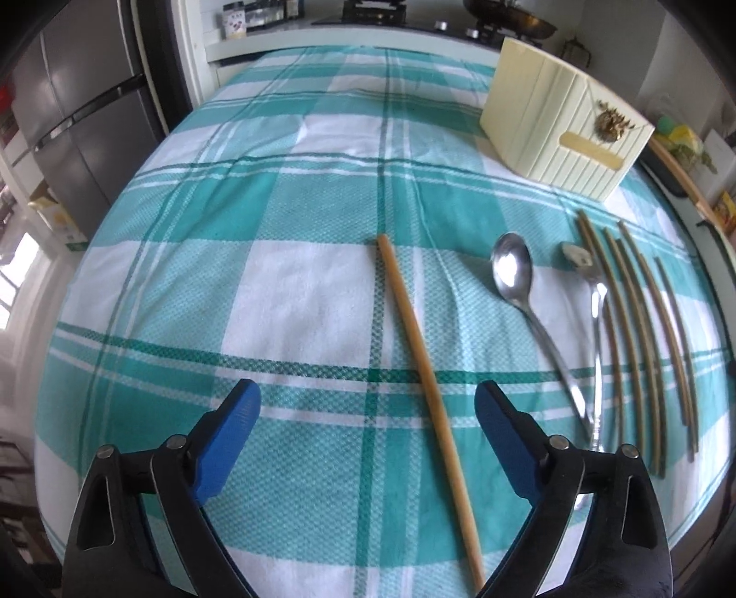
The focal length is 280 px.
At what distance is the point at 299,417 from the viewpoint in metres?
0.12

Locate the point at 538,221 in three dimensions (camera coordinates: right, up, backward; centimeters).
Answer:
(14.1, 6.8, -19.5)

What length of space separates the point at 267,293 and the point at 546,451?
0.15m

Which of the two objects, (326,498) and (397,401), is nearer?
(326,498)

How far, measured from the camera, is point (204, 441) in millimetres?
67

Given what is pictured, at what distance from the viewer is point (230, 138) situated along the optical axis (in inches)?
8.97

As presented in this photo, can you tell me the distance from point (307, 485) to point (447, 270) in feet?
0.45

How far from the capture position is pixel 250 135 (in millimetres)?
229

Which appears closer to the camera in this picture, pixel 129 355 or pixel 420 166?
pixel 129 355

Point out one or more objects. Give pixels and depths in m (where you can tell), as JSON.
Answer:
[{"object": "fridge", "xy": [77, 115]}, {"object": "cream ribbed holder box", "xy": [560, 123], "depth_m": 0.163}, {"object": "teal-and-white checked cloth", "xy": [294, 294], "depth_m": 0.151}, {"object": "spoon", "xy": [514, 275], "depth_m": 0.150}]

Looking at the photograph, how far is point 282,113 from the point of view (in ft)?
0.83

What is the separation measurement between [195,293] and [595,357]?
256 mm

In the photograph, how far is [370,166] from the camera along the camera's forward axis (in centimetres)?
20.8

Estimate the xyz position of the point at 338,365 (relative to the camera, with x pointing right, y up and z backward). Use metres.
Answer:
(-0.013, -0.029, -0.134)

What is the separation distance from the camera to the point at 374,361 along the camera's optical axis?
13.6 cm

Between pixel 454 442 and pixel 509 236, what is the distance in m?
0.12

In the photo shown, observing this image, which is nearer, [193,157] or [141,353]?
[141,353]

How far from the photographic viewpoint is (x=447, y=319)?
0.15 metres
